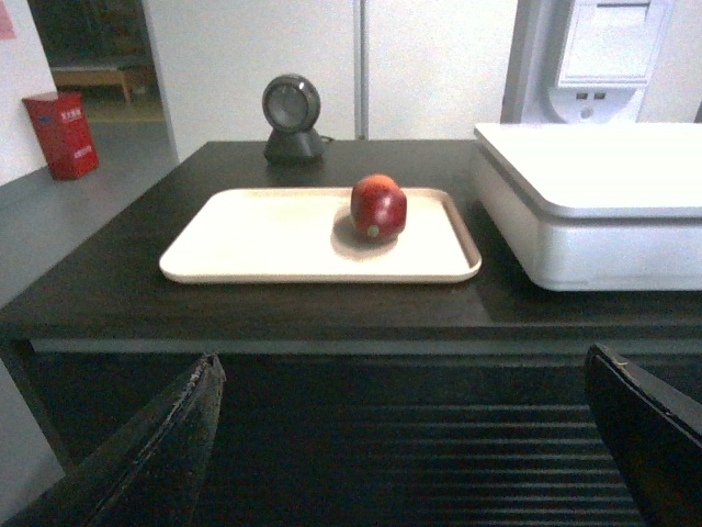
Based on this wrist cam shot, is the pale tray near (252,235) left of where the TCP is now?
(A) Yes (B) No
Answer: (A) Yes
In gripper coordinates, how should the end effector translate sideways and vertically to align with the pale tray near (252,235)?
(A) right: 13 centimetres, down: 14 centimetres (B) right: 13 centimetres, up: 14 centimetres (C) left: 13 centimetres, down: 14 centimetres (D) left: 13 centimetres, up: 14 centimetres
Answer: (C) left: 13 centimetres, down: 14 centimetres
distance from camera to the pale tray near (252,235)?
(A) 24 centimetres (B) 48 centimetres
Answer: (B) 48 centimetres
